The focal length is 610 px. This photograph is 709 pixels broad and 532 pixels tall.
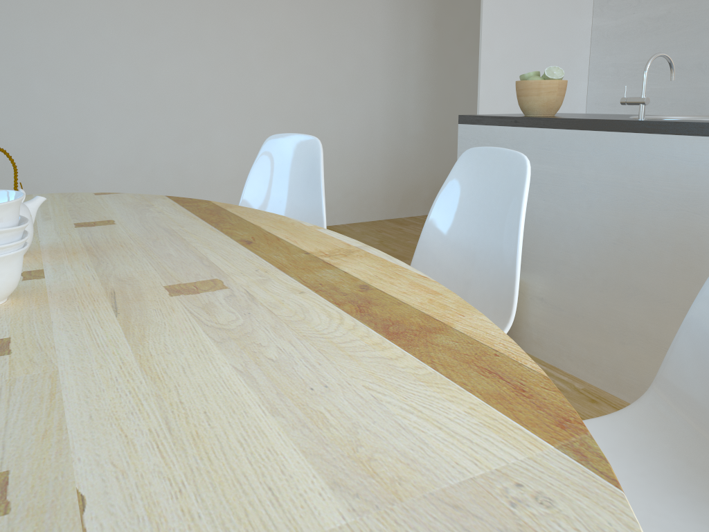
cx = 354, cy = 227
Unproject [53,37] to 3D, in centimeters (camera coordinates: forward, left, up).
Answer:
(389, 191, 120)

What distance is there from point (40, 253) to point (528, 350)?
1.91 metres

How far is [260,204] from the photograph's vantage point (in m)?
2.29

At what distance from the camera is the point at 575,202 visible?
2.21 m

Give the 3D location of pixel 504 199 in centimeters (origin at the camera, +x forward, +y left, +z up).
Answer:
(149, -37, 7)

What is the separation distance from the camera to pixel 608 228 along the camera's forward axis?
2093mm

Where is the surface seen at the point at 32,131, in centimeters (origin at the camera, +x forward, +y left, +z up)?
(393, 206, 62)

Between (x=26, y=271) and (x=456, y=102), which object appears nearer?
(x=26, y=271)

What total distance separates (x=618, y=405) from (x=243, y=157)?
327cm

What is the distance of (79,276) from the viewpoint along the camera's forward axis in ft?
3.44

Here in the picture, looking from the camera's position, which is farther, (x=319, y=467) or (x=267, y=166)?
(x=267, y=166)

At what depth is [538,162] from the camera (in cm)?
235

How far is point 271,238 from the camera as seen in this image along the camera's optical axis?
132 centimetres

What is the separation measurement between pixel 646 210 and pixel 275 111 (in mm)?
3223

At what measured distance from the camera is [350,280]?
1012mm

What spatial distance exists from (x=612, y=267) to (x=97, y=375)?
184 cm

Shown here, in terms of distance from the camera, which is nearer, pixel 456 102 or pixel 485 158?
pixel 485 158

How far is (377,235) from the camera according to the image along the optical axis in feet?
15.4

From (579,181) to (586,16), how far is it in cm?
249

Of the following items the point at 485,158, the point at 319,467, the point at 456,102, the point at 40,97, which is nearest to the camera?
the point at 319,467

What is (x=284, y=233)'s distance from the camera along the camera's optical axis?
4.50ft

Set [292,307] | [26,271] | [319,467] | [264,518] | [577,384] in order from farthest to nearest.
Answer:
[577,384], [26,271], [292,307], [319,467], [264,518]

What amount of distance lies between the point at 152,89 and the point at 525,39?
2523 mm
